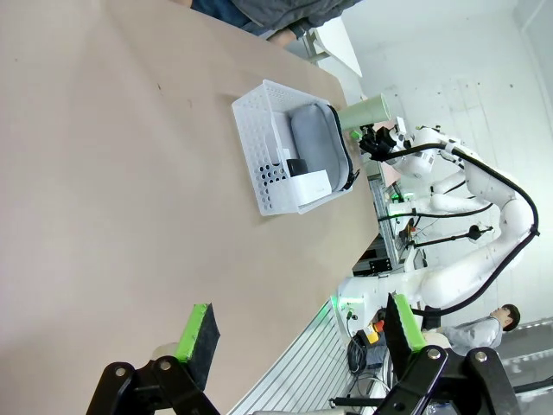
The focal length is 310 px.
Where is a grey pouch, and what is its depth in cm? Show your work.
Position in the image: (315, 123)
Edge pixels: (306, 106), (339, 191)
Apparent span = sqrt((339 - 306)^2 + (191 - 106)^2) = 91 px
Actual span ≈ 18.8 cm
Depth = focal length * actual span / apparent span = 310 * 18.8 / 91 = 64.0 cm
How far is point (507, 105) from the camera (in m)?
2.164
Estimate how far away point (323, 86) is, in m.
0.880
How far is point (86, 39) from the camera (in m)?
0.272
